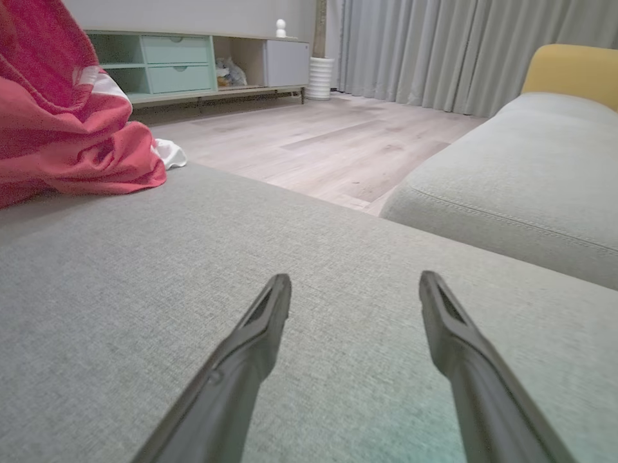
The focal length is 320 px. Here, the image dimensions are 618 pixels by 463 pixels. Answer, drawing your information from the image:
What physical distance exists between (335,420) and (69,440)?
9.3 cm

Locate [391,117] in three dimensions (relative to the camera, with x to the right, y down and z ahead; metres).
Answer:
(0.717, -0.988, 2.759)

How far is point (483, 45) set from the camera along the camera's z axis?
2860 millimetres

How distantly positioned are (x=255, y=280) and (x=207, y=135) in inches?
75.99

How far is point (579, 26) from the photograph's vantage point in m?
2.396

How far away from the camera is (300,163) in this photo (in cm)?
158.2

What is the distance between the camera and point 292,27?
9.994ft

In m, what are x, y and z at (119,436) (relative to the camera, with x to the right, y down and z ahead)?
(-0.066, 0.072, 0.112)

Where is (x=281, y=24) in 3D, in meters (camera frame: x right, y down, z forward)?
(-0.216, -1.697, 2.767)

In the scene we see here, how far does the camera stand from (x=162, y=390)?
0.417 feet

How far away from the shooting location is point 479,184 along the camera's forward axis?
0.440 m

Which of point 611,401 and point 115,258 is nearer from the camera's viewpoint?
point 611,401

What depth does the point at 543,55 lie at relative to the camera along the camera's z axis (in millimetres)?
2152

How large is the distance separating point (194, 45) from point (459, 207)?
2150 millimetres

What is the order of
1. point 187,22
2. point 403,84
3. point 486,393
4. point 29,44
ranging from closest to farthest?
point 486,393
point 29,44
point 187,22
point 403,84

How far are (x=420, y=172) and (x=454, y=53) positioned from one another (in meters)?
3.235

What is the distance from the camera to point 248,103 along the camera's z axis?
2.846 metres

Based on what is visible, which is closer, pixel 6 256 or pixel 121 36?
pixel 6 256

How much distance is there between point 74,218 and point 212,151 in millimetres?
1502

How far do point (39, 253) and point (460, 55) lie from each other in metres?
3.654

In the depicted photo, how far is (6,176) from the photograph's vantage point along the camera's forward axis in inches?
9.61

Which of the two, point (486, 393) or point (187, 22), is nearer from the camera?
point (486, 393)

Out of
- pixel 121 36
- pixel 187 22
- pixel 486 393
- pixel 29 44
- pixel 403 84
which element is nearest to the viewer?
pixel 486 393
